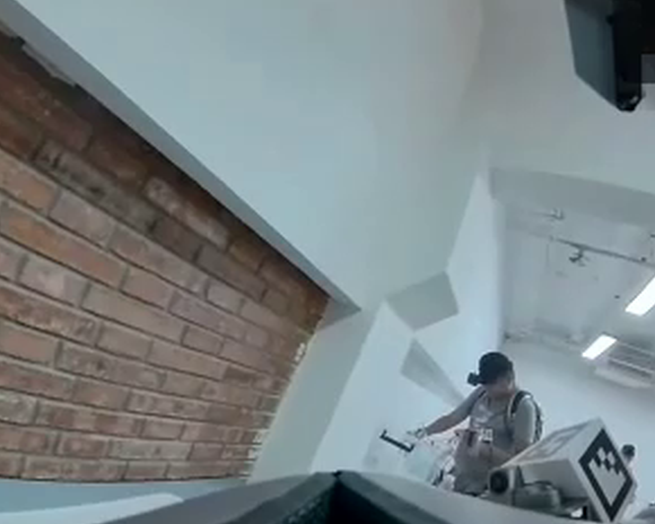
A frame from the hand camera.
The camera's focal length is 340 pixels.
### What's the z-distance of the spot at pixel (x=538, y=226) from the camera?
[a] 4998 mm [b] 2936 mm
b

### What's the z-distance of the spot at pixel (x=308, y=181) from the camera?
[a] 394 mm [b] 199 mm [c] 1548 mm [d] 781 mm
d

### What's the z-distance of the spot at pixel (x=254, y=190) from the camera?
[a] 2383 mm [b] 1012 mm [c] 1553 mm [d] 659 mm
d

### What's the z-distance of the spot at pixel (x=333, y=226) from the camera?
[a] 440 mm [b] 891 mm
b

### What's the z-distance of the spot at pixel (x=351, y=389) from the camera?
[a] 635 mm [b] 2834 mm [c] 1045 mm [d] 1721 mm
c

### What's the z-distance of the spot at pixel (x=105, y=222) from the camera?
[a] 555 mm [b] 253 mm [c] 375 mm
a

